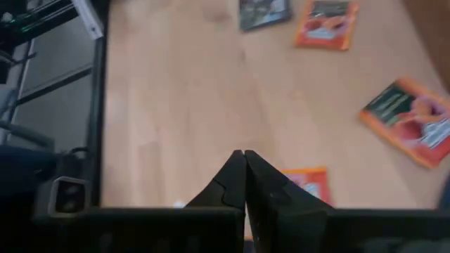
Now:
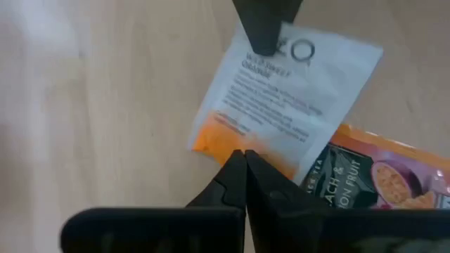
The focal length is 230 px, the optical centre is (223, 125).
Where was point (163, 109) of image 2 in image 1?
[198, 154]
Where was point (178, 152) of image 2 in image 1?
[205, 175]
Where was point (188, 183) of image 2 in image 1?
hidden
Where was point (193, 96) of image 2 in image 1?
[213, 148]
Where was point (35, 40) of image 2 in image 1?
[134, 121]
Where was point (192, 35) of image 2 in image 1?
[213, 118]
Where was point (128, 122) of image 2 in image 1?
[180, 161]
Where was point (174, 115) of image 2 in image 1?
[204, 157]
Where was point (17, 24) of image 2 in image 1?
[125, 113]
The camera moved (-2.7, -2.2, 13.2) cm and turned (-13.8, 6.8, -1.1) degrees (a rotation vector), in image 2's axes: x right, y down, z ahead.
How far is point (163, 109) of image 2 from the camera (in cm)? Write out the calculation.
Same point in image 1: (198, 154)
Lens distortion: small
Without the rotation = (198, 154) rotated by (13.8, -6.8, 1.1) degrees = (170, 98)
Disparity in y = 98 - 109 = -11 px
Pixels from centre = 98 - 125 = -27 px
Depth = (focal length · move down - pixels from centre · move ahead) / disparity = (230 · (-2.2) - (-27) · 13.2) / (-11) = (-506 - (-356.4)) / (-11) = -149.6 / (-11) = 13.6 cm
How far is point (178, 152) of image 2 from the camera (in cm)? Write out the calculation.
Same point in image 1: (205, 175)
Lens distortion: small
Without the rotation = (205, 175) rotated by (13.8, -6.8, 1.1) degrees = (177, 119)
Disparity in y = 119 - 152 = -33 px
Pixels from centre = 119 - 125 = -6 px
Depth = (focal length · move down - pixels from centre · move ahead) / disparity = (230 · (-2.2) - (-6) · 13.2) / (-33) = (-506 - (-79.2)) / (-33) = -426.8 / (-33) = 12.9 cm
